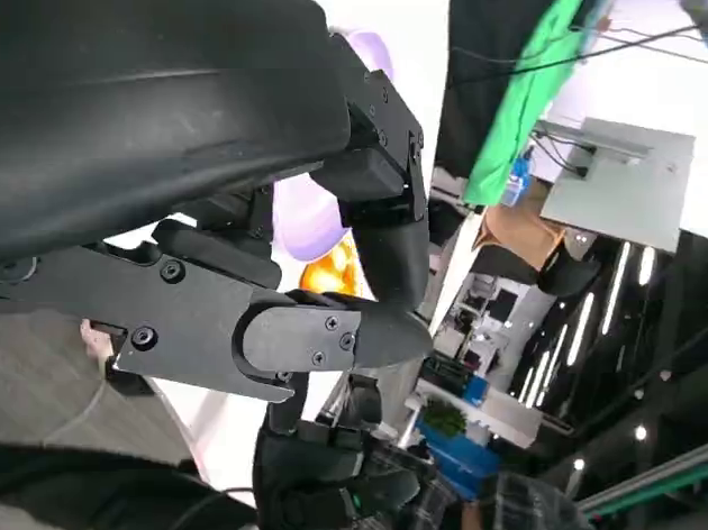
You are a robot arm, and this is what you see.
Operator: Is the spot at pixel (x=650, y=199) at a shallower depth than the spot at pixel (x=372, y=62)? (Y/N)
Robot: N
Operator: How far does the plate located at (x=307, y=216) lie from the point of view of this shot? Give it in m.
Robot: 0.42
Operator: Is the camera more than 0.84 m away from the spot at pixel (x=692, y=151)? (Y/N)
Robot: Y
